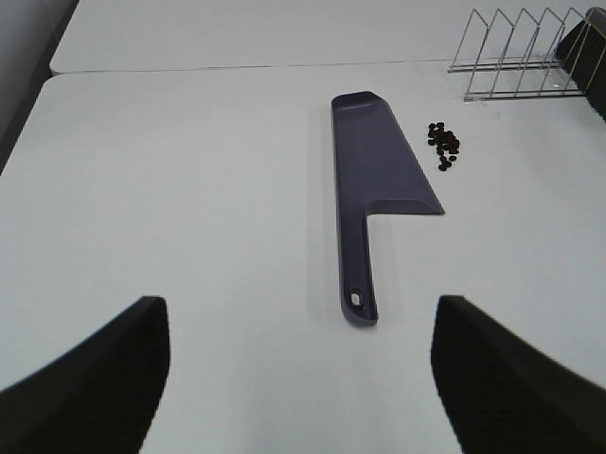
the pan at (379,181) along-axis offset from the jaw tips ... 37.3 cm
